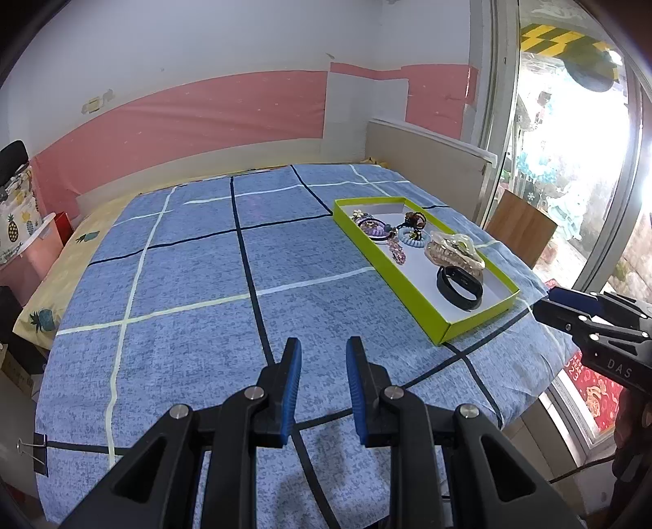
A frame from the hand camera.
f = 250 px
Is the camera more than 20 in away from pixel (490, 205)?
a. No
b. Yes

b.

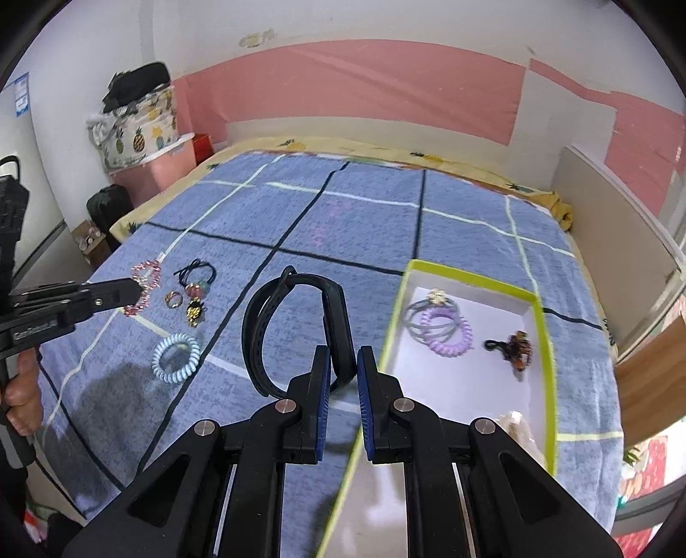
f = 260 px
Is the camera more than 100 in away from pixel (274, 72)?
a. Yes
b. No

b.

